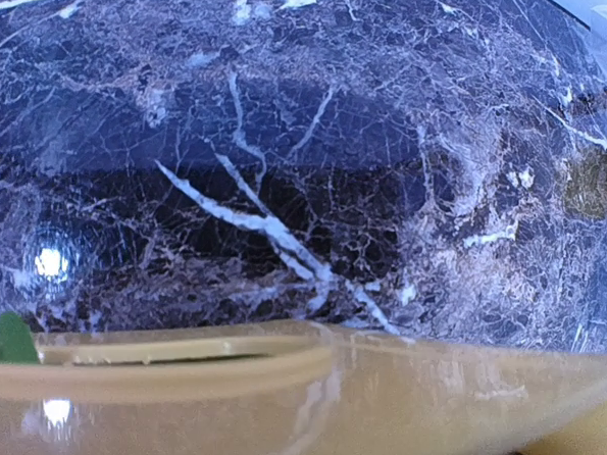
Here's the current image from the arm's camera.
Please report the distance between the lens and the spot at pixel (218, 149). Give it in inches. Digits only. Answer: 4.9
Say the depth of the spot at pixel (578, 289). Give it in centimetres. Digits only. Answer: 19.5
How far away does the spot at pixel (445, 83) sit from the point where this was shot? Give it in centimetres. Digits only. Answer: 16.1
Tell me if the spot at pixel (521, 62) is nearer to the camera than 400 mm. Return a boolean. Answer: true
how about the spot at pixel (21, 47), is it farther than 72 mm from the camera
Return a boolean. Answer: true
